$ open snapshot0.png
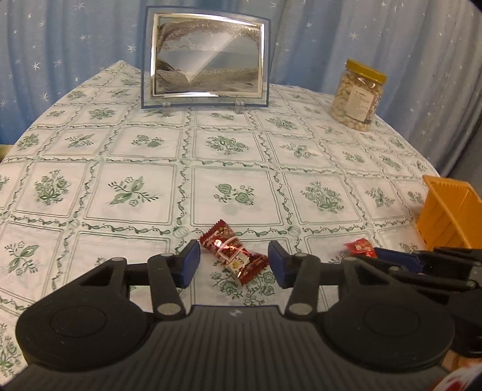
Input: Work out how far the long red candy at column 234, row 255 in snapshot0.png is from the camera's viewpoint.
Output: 6.3 in.
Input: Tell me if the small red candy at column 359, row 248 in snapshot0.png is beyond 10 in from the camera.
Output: No.
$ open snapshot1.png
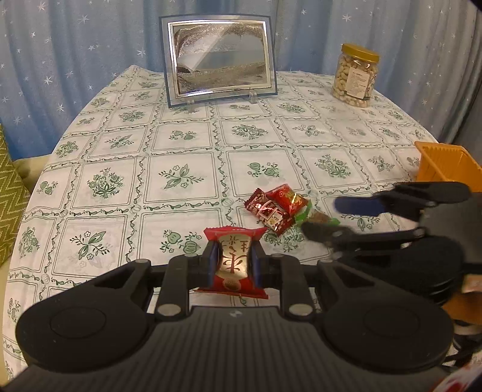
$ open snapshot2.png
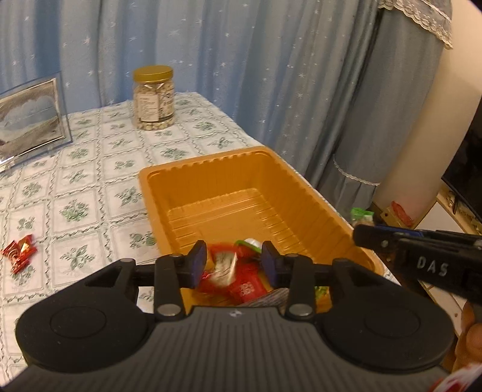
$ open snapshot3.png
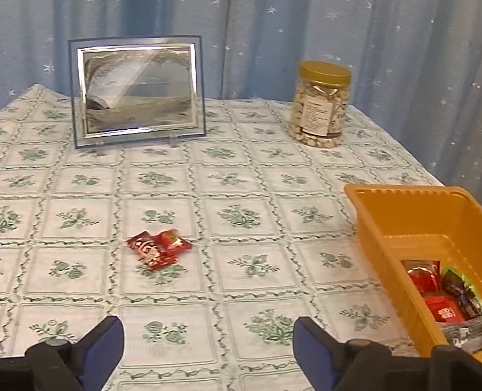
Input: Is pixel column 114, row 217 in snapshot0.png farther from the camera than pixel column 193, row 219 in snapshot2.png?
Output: No.
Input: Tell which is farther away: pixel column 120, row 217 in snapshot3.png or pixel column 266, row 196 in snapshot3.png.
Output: Pixel column 266, row 196 in snapshot3.png.
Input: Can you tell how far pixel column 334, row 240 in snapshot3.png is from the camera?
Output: 19.1 in.
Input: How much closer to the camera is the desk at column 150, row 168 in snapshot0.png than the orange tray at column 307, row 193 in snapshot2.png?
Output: 2.8 in.
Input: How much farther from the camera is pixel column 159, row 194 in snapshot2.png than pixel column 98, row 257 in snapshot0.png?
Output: 6.0 in.
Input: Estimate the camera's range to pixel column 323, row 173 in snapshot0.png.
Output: 10.6 in.
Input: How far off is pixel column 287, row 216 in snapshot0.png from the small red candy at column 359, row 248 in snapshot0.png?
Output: 3.0 in.
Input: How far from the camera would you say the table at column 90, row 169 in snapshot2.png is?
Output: 14.1 in.
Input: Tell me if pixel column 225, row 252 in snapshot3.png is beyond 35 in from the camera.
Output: No.
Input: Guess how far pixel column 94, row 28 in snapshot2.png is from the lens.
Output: 16.6 in.
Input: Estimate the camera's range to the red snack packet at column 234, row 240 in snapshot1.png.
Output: 5.8 in.
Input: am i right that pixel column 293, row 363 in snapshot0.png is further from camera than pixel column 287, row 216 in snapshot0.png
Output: No.
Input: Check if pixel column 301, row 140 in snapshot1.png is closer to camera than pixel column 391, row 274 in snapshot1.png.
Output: No.
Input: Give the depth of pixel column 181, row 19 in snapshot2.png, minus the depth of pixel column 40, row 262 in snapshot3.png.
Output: 6.2 in.
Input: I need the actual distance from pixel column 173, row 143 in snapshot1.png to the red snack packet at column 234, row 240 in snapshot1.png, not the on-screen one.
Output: 8.0 in.
